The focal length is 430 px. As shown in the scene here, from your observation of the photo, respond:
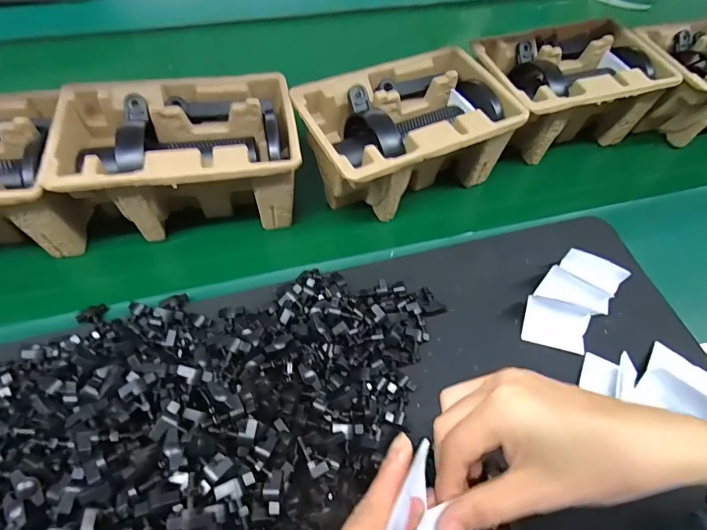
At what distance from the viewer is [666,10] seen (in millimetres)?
827

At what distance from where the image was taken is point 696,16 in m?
0.828

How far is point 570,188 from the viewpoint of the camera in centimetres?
64.3

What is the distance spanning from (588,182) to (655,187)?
0.110 m

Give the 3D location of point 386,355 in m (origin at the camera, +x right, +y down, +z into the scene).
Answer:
(0.030, 0.084, 0.395)

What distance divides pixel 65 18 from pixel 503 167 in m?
0.897

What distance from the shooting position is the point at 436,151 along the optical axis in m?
0.420

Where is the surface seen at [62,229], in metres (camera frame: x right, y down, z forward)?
(-0.288, -0.035, 0.421)

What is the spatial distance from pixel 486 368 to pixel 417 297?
94 millimetres

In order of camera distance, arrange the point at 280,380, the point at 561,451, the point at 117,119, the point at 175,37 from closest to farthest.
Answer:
the point at 561,451, the point at 280,380, the point at 117,119, the point at 175,37

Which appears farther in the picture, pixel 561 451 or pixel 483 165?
pixel 483 165

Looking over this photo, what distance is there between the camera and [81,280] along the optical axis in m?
0.470

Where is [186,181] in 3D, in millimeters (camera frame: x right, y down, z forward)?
(-152, -76, 386)

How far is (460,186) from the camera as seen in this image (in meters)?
0.553

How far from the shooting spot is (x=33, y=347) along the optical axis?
373 millimetres

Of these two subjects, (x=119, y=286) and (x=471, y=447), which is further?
(x=119, y=286)

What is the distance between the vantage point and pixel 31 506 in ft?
0.871

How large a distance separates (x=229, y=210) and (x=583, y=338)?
39.8 centimetres

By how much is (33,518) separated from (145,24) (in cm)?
97.8

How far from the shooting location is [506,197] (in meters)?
0.605

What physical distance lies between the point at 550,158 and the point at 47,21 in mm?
965

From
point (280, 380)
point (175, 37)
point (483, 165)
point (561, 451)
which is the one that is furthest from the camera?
point (175, 37)

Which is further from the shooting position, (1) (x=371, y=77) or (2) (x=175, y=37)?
(2) (x=175, y=37)
